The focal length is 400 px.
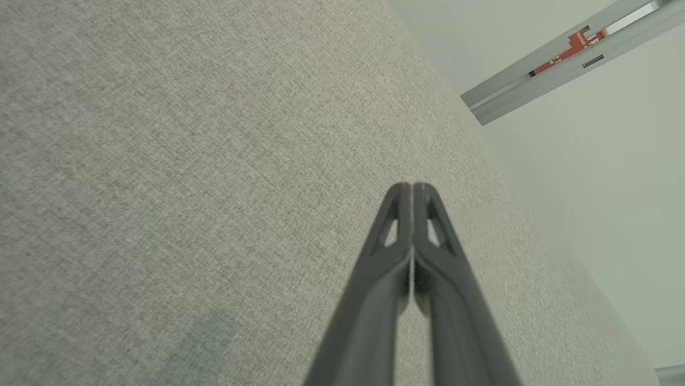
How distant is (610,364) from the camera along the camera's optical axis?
0.414m

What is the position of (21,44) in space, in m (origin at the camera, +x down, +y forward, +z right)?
(-0.051, 0.145, -0.110)

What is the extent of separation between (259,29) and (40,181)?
134 mm

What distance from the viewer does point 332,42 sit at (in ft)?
0.884

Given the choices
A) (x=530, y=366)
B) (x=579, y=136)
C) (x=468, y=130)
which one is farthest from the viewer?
(x=579, y=136)

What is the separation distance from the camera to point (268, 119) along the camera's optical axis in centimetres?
20.5

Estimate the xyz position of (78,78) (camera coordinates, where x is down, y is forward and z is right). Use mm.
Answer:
(-42, 154, -95)

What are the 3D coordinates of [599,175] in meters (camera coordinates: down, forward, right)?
(-0.034, 0.729, 0.514)

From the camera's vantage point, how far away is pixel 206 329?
0.153m

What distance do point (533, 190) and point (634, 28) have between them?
363mm

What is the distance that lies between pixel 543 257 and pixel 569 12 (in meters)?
0.440

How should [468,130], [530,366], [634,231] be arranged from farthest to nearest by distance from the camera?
[634,231] > [468,130] > [530,366]

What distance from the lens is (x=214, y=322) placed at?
0.156 meters

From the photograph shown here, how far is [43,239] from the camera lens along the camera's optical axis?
5.22 inches

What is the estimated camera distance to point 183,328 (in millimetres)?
149

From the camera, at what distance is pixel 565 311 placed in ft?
1.223

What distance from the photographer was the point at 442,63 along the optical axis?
711 millimetres

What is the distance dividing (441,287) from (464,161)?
287 mm

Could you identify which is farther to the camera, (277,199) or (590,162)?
(590,162)

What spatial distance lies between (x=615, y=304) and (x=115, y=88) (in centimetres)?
114.3

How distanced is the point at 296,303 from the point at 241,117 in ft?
0.294

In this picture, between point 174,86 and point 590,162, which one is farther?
point 590,162

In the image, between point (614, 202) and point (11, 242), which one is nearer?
point (11, 242)
